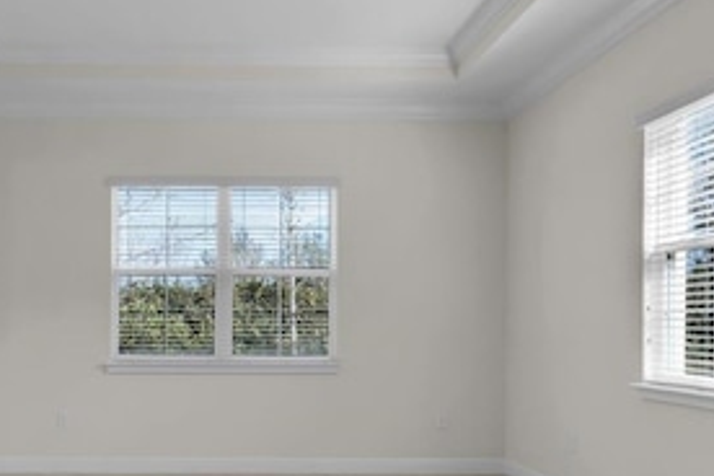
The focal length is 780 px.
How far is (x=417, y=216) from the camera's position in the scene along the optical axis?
600 centimetres

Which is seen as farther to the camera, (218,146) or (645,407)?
(218,146)

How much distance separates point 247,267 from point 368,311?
0.96m

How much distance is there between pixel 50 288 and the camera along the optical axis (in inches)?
216

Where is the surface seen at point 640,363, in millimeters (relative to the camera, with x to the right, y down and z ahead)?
(1419, 665, 4240)

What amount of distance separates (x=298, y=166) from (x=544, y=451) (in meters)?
2.62

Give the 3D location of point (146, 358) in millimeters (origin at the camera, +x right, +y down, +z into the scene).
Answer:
(-1568, 891, 5582)

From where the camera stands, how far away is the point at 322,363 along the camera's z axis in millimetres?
5744

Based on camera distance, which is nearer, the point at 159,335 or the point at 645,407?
the point at 645,407

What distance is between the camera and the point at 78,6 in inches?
177

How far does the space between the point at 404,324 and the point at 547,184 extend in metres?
1.37

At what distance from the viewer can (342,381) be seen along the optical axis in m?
5.77

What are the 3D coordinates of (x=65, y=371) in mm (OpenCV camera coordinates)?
(-2142, 974, 5438)

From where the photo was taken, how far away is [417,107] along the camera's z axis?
19.8 feet

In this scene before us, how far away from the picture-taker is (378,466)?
5.73 m

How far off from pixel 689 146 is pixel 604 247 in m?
0.84

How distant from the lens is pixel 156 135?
5749 mm

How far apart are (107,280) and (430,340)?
7.99 feet

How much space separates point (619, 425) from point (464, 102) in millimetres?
2658

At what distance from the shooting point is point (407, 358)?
587 cm

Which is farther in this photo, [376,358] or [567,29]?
[376,358]
